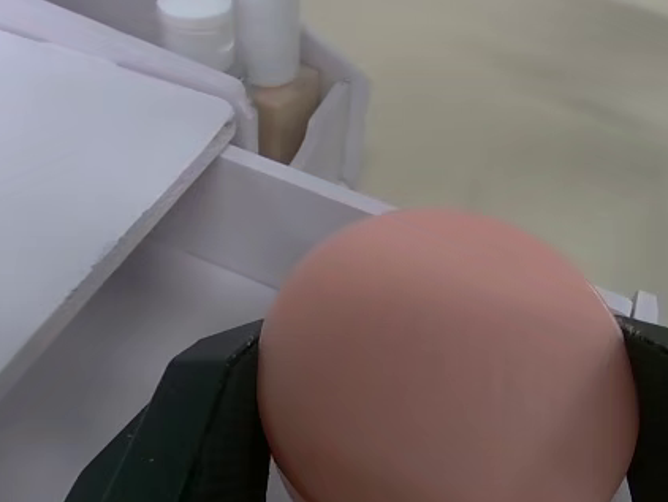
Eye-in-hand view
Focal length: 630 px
Q: Would you say point 418,418 is behind point 304,64, depth-wise, from the camera's view?
A) Yes B) No
A: B
Q: Does the camera see point 233,51 from a shorter distance than point 538,301?
A) No B) Yes
A: A
Q: please estimate depth for point 284,374
A) 12.2 centimeters B) 8.5 centimeters
A: B
Q: From this vantage point, how far off is point 336,270?
A) 14.0 centimeters B) 9.5 centimeters C) 6.5 centimeters D) 4.4 centimeters
A: B
